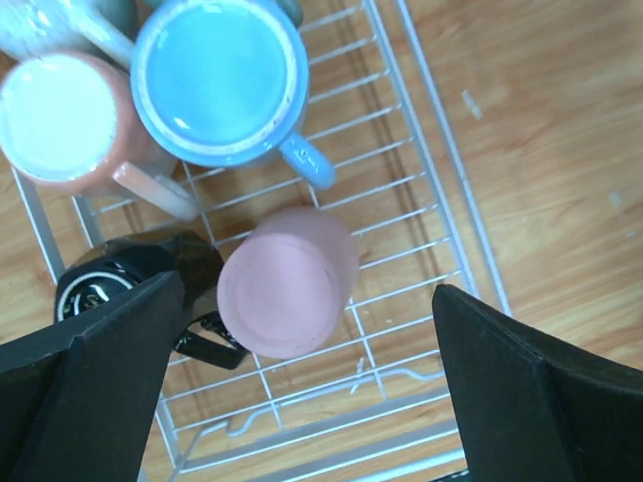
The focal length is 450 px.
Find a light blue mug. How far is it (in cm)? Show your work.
Location: (218, 57)
Opposite edges: (140, 116), (308, 76)
Apparent size = √((308 − 140)² + (116 − 76)²) = 173 px
Physical size ≈ 9.8 cm
Depth = focal length × physical size / apparent size = 450 × 9.8 / 173 = 25.5 cm
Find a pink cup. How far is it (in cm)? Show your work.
Location: (286, 282)
Opposite edges: (233, 253), (343, 308)
Apparent size = √((343 − 233)² + (308 − 253)²) = 123 px
Physical size ≈ 5.8 cm
Depth = focal length × physical size / apparent size = 450 × 5.8 / 123 = 21.2 cm
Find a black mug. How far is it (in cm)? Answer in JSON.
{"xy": [112, 268], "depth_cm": 22.8}
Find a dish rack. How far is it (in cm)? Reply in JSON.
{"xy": [276, 416], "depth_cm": 39.0}
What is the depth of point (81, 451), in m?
0.088
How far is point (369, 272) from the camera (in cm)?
38.0
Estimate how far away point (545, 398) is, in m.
0.079
